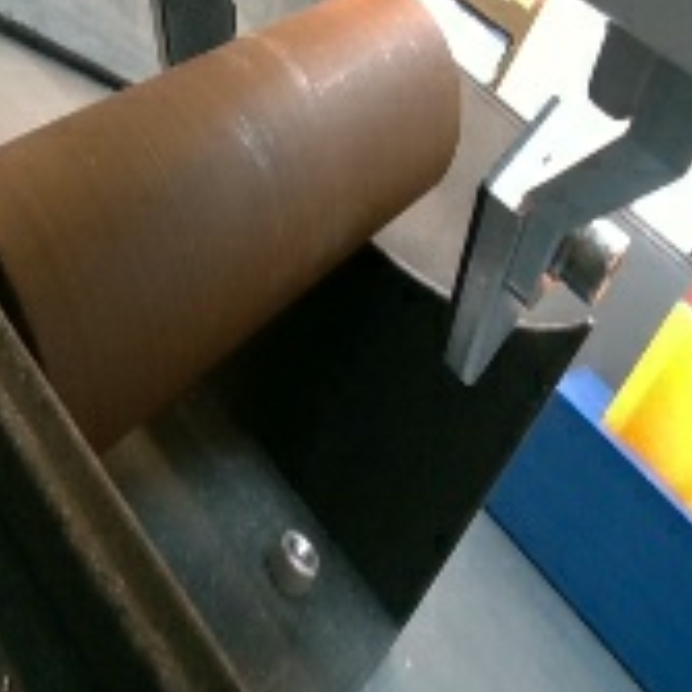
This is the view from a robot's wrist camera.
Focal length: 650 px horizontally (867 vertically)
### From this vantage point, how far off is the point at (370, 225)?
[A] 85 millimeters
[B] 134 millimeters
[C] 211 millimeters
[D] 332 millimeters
[B] 134 millimeters

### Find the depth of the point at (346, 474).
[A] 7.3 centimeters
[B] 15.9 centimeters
[B] 15.9 centimeters

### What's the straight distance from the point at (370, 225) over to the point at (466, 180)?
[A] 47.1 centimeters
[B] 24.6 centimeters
[A] 47.1 centimeters

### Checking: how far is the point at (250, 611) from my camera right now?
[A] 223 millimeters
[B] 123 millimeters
[B] 123 millimeters

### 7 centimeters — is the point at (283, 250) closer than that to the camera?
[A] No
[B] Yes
[A] No

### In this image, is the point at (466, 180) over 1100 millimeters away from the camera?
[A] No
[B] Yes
[A] No

